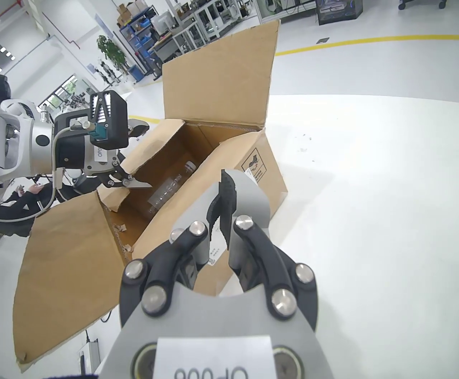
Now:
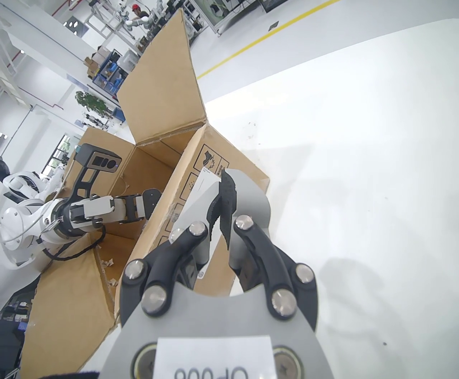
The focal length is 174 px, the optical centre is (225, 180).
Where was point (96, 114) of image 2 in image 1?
[111, 65]
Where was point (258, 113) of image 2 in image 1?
[318, 131]
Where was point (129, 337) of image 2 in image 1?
on the gripper
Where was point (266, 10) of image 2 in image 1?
[320, 23]
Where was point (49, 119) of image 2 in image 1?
[62, 54]
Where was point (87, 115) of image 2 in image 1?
[102, 63]
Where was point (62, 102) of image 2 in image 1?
[81, 41]
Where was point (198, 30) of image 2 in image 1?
[243, 16]
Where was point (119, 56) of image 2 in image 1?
[155, 13]
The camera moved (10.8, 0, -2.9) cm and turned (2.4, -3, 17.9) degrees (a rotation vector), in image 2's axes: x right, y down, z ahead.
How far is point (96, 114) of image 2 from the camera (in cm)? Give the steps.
In image 1: (111, 65)
Lens distortion: too large to triangulate
Depth ≈ 596.3 cm
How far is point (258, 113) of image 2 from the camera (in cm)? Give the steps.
In image 1: (318, 131)
Lens distortion: small
Without the rotation = (318, 131) rotated by (-2.4, 3, -17.9) degrees = (310, 110)
Parallax in x = 310 − 258 = 52 px
Pixels from centre = 310 − 225 = 85 px
Depth = (focal length × move right − pixels from centre × move ahead) / parallax = (174 × 10.8 − 85 × (-2.9)) / 52 = (1879.2 − (-246.5)) / 52 = 2125.7 / 52 = 40.9 cm
